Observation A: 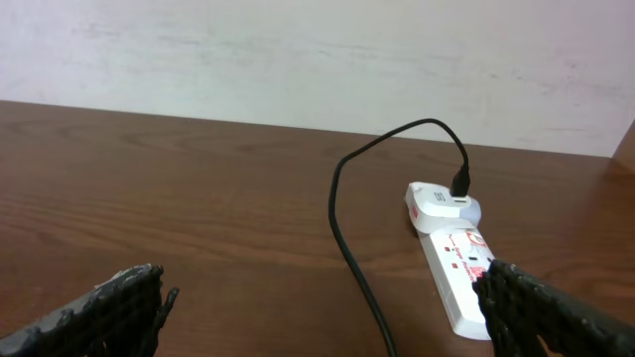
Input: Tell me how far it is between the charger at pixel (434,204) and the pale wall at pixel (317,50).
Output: 33.5 cm.
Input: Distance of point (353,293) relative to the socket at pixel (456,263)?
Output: 10.3 cm.
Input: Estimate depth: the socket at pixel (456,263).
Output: 30.6 cm.
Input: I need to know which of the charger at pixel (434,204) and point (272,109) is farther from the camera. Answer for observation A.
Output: Point (272,109).
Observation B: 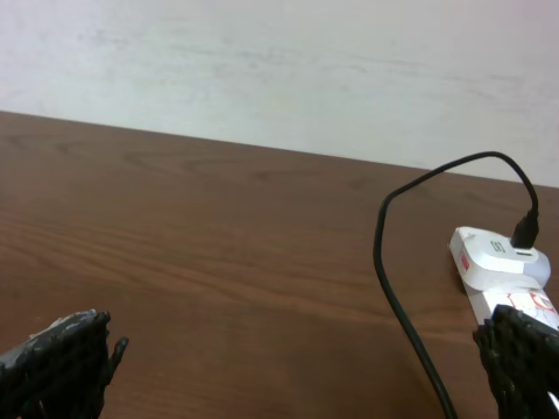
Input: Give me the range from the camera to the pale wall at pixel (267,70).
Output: 55.6 cm.
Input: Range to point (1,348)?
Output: 27.3 cm.
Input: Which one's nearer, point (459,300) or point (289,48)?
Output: Point (459,300).
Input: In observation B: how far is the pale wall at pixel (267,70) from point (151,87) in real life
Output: 19.0 cm.
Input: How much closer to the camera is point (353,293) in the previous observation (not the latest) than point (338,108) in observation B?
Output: 27.0 cm.
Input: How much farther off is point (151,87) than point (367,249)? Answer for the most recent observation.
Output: 19.7 cm.
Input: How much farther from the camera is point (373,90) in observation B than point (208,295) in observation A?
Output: 26.1 cm.
